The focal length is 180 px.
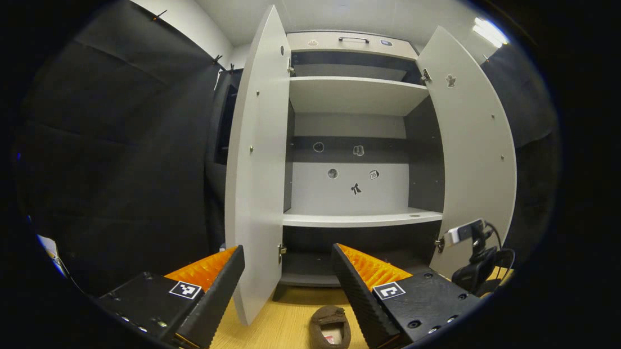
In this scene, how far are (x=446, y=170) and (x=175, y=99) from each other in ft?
3.782

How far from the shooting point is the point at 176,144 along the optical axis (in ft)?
2.207

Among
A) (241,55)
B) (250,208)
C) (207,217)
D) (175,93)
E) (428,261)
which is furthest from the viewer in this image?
(241,55)

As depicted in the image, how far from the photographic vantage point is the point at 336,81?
0.487 metres

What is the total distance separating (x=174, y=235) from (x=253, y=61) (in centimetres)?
85.6

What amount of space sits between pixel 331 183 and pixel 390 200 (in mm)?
278

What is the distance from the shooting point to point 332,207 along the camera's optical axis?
2.445ft

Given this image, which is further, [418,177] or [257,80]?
[418,177]

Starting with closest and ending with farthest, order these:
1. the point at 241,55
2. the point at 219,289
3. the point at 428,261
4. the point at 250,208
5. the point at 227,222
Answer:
the point at 219,289, the point at 227,222, the point at 250,208, the point at 428,261, the point at 241,55

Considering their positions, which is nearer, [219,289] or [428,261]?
[219,289]

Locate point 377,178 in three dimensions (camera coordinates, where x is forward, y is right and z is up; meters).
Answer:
(0.740, 0.289, -0.023)

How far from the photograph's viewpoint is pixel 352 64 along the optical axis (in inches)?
22.75

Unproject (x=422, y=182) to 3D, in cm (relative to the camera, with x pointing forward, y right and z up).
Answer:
(59.7, 43.3, -3.8)

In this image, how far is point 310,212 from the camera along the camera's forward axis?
748 mm

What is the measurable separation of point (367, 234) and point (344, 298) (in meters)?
0.324

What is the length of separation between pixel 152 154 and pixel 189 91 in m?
0.457

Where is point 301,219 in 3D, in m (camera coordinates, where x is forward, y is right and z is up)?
(0.455, -0.023, -0.133)

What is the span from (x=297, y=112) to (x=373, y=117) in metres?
0.344

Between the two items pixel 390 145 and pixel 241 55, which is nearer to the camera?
pixel 390 145

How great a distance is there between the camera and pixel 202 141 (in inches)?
34.18

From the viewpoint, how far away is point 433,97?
43.6cm

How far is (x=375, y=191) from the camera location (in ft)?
2.421

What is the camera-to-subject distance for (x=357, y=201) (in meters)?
0.741
